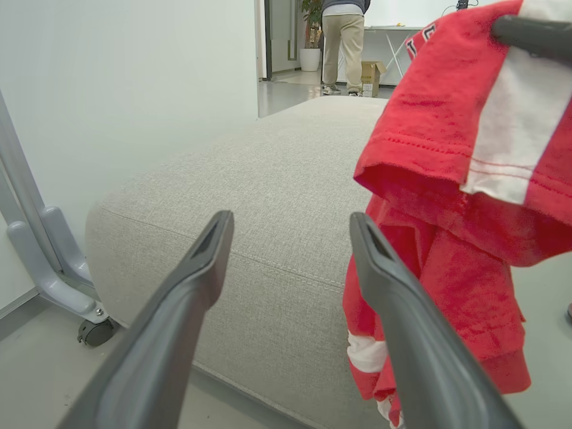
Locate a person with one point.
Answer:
[341,41]

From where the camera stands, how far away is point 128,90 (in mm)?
726

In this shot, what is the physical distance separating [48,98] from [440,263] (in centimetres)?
74.9

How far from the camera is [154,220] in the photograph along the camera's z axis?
1.320ft

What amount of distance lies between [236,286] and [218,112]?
88.7 centimetres

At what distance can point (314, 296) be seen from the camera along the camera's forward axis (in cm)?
31.2

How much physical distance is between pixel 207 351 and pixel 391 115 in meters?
0.391

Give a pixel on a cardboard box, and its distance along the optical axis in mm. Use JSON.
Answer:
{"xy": [373, 74], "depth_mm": 2919}

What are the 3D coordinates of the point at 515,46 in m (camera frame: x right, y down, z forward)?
(0.106, -0.077, 0.128)

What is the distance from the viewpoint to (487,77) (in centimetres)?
13.0

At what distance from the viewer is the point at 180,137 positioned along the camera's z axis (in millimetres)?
926

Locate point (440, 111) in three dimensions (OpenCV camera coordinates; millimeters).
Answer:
(72, -48, 133)

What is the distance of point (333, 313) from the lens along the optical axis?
0.997 ft

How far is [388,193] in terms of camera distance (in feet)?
0.492

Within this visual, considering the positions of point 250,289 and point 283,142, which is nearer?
point 250,289

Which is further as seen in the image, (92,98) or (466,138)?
(92,98)

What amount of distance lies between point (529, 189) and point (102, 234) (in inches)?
19.68

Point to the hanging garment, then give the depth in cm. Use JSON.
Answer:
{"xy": [455, 238], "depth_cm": 14.9}

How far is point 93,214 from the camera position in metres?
0.461

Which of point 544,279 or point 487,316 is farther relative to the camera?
point 544,279
